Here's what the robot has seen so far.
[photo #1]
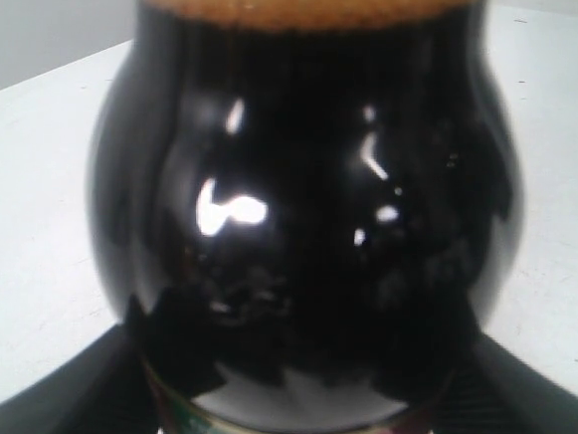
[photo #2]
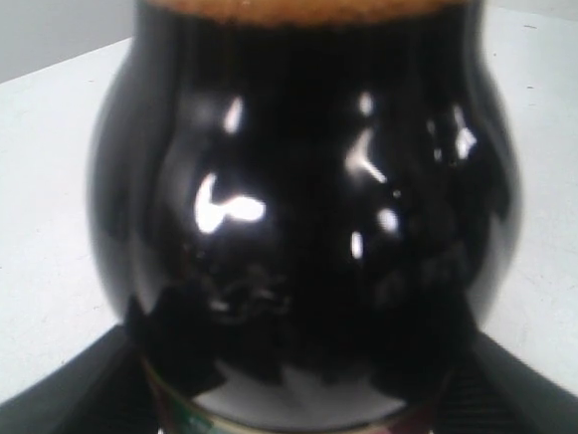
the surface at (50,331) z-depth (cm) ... 26
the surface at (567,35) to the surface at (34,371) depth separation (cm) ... 32
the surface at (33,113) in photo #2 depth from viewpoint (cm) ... 45
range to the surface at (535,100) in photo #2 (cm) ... 43
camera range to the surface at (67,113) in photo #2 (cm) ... 45
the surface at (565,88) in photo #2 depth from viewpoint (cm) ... 45
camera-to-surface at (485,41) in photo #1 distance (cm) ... 54
